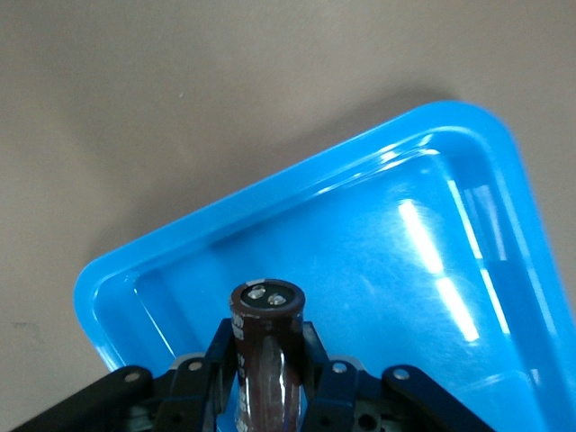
Q: If you measured from the camera, would the dark brown electrolytic capacitor at (267,352) or the tray at (270,193) be closer?
A: the dark brown electrolytic capacitor
Q: Estimate how far the tray at (270,193) lies from the dark brown electrolytic capacitor at (267,352) in the physical scene. No need to be exact. Spell it out.
A: eight centimetres
Q: Give me the depth of the spot at pixel (375,272). No need to be exact. Spell it out.
A: twenty-one centimetres
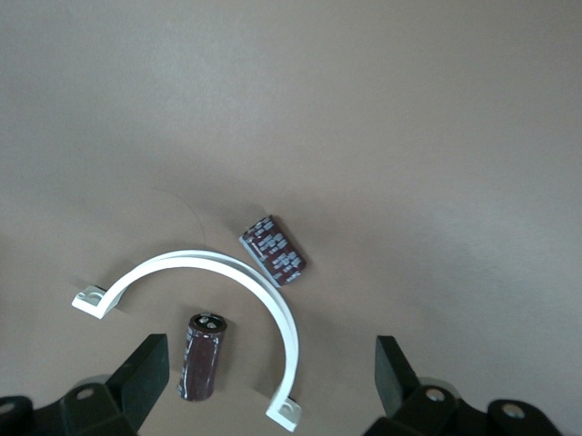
Q: If you measured from the camera, would the white clip at (225,271) or the spot at pixel (28,419) be closer?
A: the spot at pixel (28,419)
Q: Estimate how far the white clip at (225,271) lies from the spot at pixel (305,65) in the physical scene. No need to be exact. Spell it out.
A: sixteen centimetres
Q: Give me the depth of the spot at pixel (305,65). No need to be exact. Spell it out.
A: twenty-five centimetres
